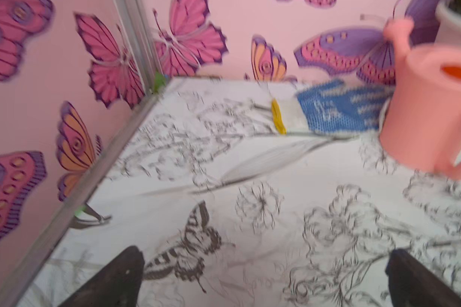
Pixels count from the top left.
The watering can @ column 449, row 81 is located 26.2 cm from the end effector's fingertips.
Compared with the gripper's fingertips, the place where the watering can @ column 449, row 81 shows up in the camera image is higher.
